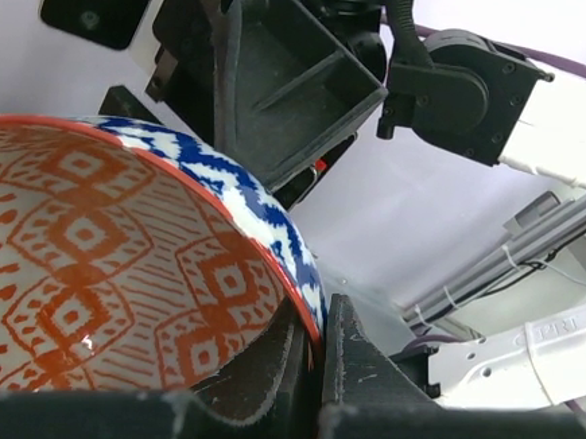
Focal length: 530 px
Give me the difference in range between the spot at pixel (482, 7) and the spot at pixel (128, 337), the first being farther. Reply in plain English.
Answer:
32.7 cm, approximately.
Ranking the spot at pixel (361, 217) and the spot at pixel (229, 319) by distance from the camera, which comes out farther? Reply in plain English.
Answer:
That would be the spot at pixel (361, 217).
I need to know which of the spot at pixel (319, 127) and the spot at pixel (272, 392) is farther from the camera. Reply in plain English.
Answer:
I'd go with the spot at pixel (319, 127).
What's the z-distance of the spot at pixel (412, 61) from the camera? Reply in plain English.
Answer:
Looks like 26.7 cm.
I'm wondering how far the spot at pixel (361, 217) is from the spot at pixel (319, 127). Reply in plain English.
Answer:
Best guess: 49.5 cm.
